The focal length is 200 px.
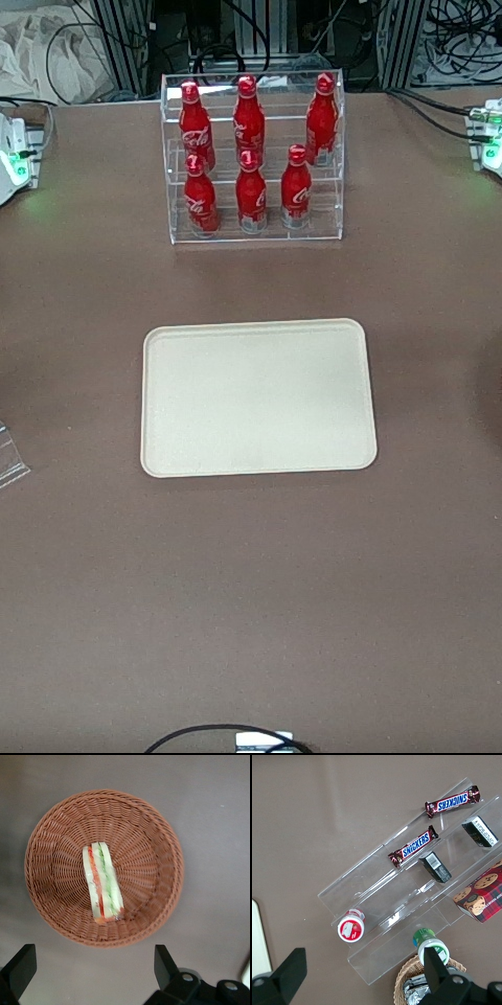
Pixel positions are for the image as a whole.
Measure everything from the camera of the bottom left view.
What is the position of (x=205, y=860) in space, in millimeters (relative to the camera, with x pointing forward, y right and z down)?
(410, 157, -37)

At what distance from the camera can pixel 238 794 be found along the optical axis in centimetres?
38.4

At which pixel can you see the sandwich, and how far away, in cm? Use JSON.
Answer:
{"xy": [102, 882], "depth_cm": 33.4}

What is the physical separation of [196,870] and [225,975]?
25.1cm

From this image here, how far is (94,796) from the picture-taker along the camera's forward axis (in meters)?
0.34

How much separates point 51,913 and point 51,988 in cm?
22.6

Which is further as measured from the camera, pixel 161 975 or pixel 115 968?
pixel 115 968

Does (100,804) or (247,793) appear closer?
(100,804)

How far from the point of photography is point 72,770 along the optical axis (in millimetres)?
381

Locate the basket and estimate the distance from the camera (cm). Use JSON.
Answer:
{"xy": [152, 833], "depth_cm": 37.5}

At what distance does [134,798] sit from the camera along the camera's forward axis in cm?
34.1

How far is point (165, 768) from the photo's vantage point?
0.38 m

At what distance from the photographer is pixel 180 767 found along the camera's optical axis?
1.234 ft

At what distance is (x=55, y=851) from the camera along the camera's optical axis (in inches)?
15.88

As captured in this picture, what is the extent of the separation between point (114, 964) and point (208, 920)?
0.23m

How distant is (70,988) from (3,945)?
19.5 cm

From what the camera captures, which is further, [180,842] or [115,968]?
[115,968]

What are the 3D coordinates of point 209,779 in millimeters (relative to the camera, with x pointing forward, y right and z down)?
(379, 153, -183)

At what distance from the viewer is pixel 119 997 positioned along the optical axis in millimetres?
483
